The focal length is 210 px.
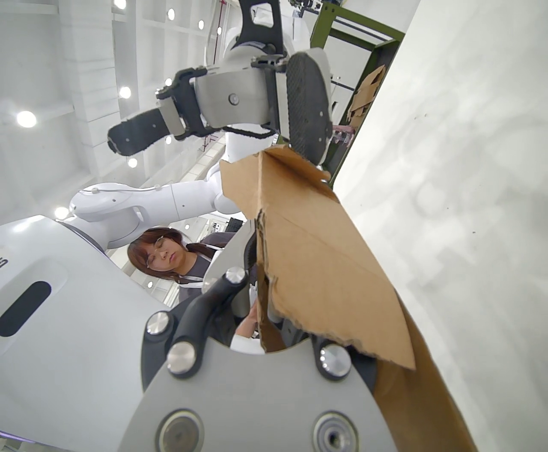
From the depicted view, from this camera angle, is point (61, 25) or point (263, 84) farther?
point (61, 25)

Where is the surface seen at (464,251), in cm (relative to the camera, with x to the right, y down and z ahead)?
(20.0, 3.4, 18.9)

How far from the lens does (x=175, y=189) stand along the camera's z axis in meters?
0.448

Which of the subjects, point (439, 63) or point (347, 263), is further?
point (439, 63)

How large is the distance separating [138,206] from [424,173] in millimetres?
513

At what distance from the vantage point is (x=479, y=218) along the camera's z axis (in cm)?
18.2

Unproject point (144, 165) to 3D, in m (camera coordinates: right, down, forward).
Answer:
(-2.913, -1.255, 4.876)

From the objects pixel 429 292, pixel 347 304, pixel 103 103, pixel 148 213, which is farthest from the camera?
pixel 103 103

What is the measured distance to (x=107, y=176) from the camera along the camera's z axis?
4.047m

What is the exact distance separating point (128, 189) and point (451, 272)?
0.552 m

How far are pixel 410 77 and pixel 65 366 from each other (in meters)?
0.661

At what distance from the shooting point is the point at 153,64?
4.100 meters

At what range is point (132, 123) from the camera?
0.134 m

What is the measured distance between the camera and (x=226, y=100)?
15.6 cm

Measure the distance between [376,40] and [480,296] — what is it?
0.997m

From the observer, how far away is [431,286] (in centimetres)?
21.6

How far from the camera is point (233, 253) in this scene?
0.100 metres

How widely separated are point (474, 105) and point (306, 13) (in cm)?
133.7

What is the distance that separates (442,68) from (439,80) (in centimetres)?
1.7

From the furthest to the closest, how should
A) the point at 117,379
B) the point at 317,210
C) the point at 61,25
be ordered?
the point at 61,25
the point at 117,379
the point at 317,210

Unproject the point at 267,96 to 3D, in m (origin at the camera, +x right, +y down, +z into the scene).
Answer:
(0.001, -0.089, 0.148)

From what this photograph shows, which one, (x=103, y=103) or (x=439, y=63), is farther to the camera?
(x=103, y=103)

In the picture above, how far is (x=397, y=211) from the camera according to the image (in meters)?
0.302
